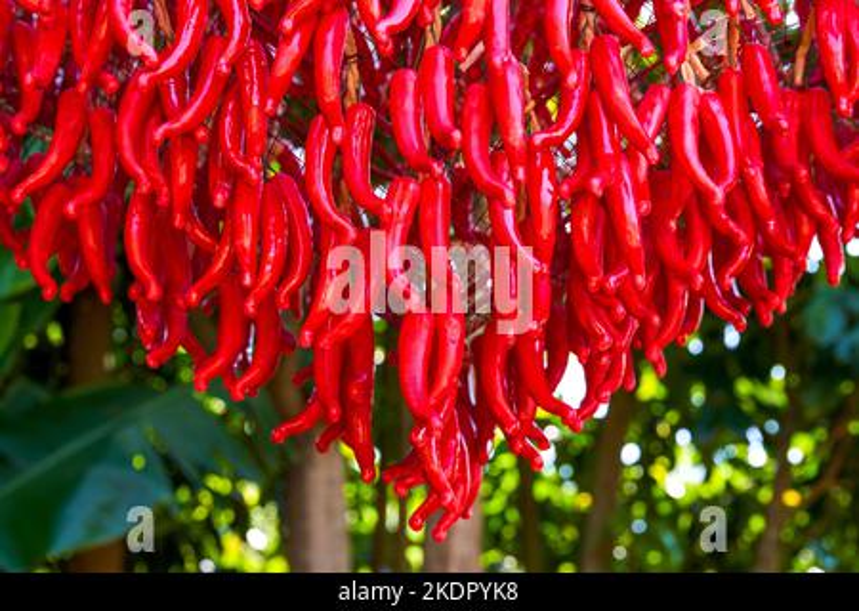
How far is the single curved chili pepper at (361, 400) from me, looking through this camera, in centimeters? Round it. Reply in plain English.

The camera is separated from the single curved chili pepper at (361, 400) by 140 centimeters.

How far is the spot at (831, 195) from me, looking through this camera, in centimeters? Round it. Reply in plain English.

The camera is separated from the spot at (831, 195) by 146 centimeters.

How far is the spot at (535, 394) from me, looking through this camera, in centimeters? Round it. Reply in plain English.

The camera is separated from the spot at (535, 394) by 141 centimeters.

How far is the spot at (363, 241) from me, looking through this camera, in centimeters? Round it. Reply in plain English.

The camera is separated from the spot at (363, 241) by 135 centimeters.

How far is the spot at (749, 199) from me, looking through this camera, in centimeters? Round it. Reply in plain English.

The camera is separated from the spot at (749, 199) by 142 centimeters.

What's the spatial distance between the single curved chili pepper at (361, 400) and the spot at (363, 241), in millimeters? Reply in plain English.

Between the single curved chili pepper at (361, 400) and the spot at (363, 241), the distance is 129 millimeters.

